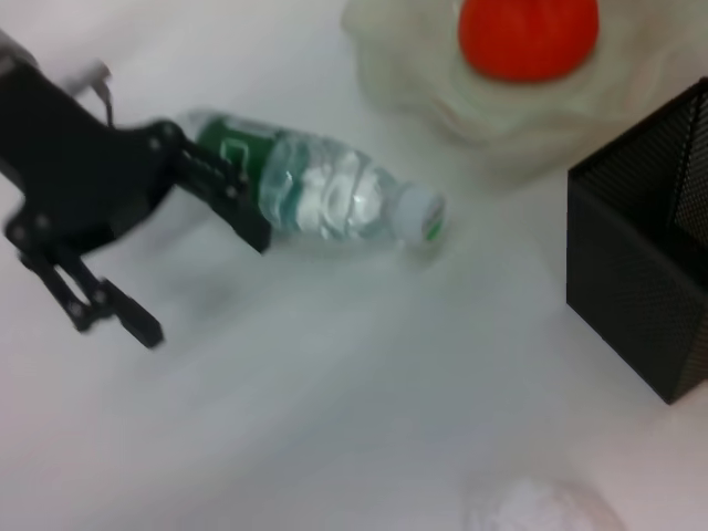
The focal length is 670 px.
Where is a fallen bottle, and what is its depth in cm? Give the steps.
Position in the image: (315, 197)
Opposite edges: (301, 236), (323, 136)
Size in pixels = sqrt((323 - 301)^2 + (236 - 136)^2) = 102 px
Real size: about 5.9 cm
Depth = focal length * real size / size in pixels = 670 * 5.9 / 102 = 38.8 cm
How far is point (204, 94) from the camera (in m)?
0.515
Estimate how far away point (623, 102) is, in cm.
40.2
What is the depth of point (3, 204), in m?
0.503
